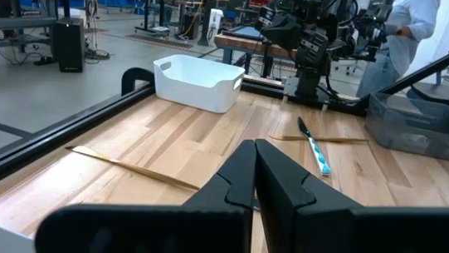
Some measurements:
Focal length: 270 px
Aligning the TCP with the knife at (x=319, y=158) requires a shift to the right.
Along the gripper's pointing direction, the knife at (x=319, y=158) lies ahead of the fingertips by 32 cm.
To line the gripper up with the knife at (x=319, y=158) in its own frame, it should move 14 cm to the right and 19 cm down.
